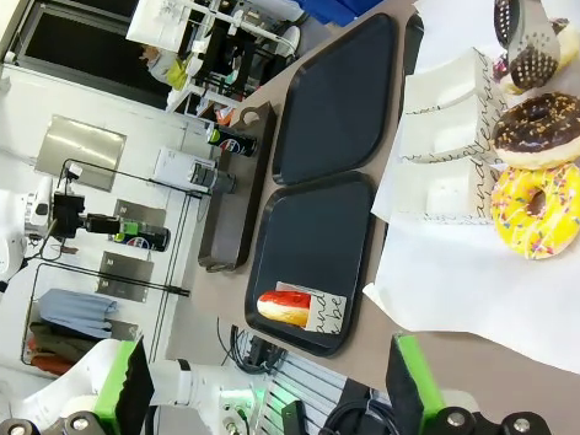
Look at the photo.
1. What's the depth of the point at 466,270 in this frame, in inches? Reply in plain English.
The distance from the camera to the point at 466,270 is 16.1 in.
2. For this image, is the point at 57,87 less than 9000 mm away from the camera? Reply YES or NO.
YES.
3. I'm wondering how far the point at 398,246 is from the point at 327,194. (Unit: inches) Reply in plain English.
The Euclidean distance from the point at 327,194 to the point at 398,246 measures 9.0 in.
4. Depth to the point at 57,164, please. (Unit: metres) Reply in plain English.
The camera is separated from the point at 57,164 by 3.845 m.
